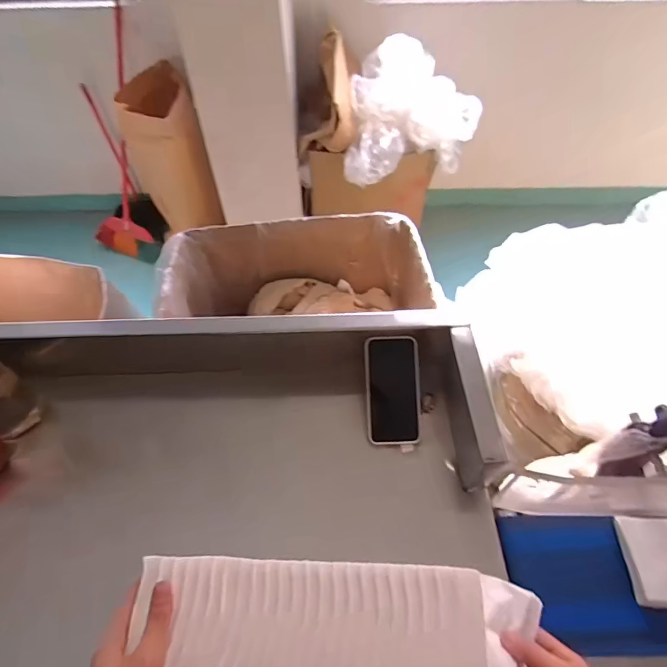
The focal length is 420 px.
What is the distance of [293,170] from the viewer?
167.6 cm

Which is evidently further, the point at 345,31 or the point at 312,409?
the point at 345,31

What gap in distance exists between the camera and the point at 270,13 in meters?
1.22

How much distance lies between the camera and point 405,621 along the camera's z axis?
405mm

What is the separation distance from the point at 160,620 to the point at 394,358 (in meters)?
0.41

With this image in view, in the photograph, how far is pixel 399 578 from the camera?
42.4 centimetres

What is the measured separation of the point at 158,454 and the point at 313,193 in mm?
1404

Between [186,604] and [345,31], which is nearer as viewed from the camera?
[186,604]

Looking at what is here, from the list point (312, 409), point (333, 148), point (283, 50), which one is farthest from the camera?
point (333, 148)

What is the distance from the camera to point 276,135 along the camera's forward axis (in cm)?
144.3

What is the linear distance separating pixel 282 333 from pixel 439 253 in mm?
2073

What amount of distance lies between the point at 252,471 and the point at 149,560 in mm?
166

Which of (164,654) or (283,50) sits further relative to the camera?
(283,50)

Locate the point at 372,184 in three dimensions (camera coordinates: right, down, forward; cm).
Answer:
(15.2, -57.6, 162.9)

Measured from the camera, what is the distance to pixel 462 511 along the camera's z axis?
0.56 m

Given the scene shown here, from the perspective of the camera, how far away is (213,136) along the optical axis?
145.4 centimetres

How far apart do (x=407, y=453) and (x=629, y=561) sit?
0.28 metres

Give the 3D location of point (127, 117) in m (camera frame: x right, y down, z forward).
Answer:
(-0.800, -0.840, 1.634)

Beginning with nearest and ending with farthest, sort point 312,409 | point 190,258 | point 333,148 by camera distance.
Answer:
point 312,409 < point 190,258 < point 333,148

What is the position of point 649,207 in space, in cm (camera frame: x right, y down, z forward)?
(81.7, -32.6, 108.7)

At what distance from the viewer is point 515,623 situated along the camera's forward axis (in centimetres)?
43.8

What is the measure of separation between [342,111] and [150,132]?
777 mm

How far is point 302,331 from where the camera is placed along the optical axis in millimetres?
605
